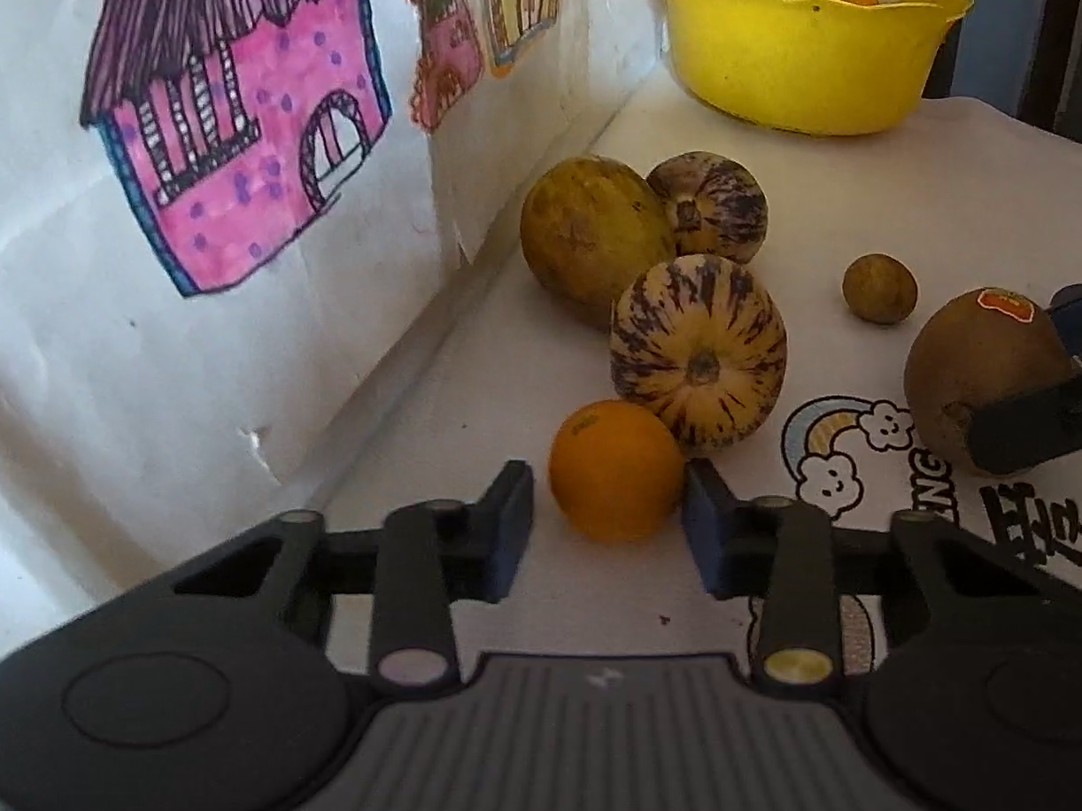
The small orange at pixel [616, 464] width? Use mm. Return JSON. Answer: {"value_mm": 31}
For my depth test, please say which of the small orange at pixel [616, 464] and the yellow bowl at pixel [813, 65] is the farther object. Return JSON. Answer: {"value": "yellow bowl"}
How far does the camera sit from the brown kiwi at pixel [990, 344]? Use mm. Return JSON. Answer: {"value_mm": 157}
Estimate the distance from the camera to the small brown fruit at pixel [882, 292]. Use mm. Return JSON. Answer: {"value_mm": 228}
